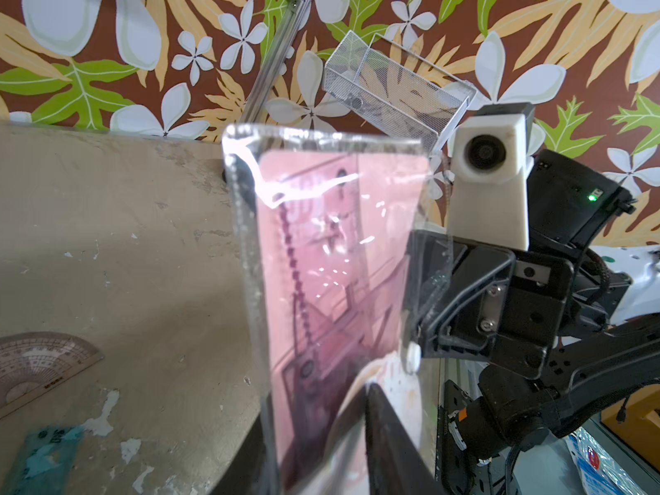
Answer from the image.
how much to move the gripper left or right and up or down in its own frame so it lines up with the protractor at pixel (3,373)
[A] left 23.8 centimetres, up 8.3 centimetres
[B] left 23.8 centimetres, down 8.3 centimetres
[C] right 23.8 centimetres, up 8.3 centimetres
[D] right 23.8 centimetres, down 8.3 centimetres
B
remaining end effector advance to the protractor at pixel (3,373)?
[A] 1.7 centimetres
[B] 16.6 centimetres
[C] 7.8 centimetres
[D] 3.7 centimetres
C
